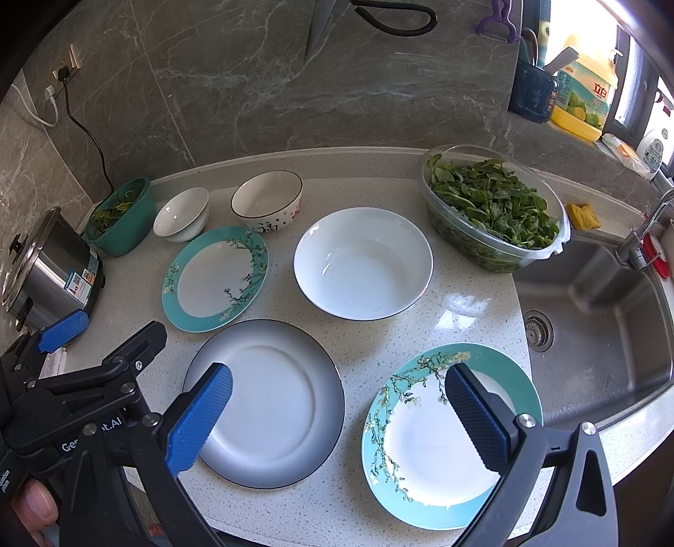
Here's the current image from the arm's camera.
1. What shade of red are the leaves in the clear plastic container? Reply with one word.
Green
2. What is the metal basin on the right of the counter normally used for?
It is a sink, normally used for washing dishes, food and hands.
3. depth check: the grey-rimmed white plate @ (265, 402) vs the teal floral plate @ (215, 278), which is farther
teal floral plate
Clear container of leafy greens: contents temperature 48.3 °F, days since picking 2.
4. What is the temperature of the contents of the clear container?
The contents of the clear container are at 48.3 °F.
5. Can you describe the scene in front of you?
You are looking down at a pale speckled kitchen counter set with several plates and bowls, along with a clear container of leafy greens. A metal sink is on the right, a metal pot-like appliance with a lid is on the left, and a grey marbled wall runs behind. Your gripper's two jaws, with blue pads, reach in from the bottom.
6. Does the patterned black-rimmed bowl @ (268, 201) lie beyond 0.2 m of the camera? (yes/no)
Yes.
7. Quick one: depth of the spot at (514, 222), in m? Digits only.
0.297
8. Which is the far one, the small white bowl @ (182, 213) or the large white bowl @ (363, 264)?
small white bowl
